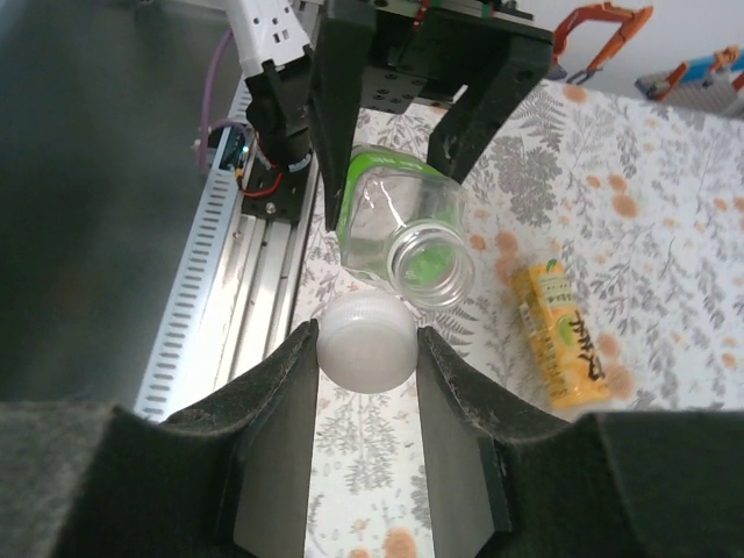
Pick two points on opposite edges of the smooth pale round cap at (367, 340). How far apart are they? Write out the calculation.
Physical size ≈ 3.2 cm
Edge pixels: (367, 292), (367, 393)
Size in pixels = 393 - 292 = 101 px
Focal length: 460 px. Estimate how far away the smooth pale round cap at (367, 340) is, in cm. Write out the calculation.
Depth = focal length * physical size / size in pixels = 460 * 3.2 / 101 = 14.6 cm
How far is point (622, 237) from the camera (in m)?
0.622
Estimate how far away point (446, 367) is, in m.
0.104
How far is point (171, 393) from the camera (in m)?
0.449
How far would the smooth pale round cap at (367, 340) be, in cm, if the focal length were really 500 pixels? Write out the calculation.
Depth = focal length * physical size / size in pixels = 500 * 3.2 / 101 = 15.8 cm
